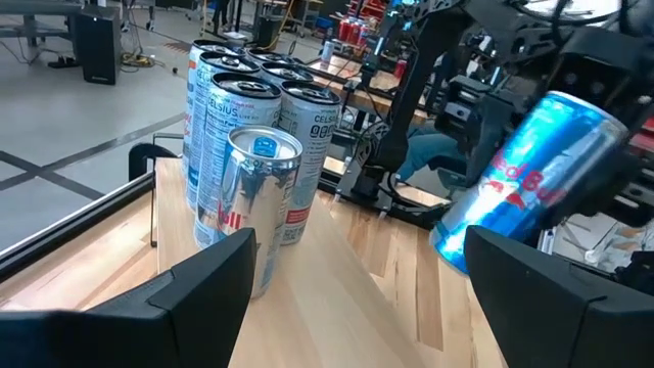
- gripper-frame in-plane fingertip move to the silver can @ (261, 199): left: 57 millimeters; down: 30 millimeters
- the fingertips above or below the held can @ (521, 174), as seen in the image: below
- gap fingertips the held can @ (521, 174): 164 millimeters
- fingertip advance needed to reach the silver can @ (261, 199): 113 millimeters
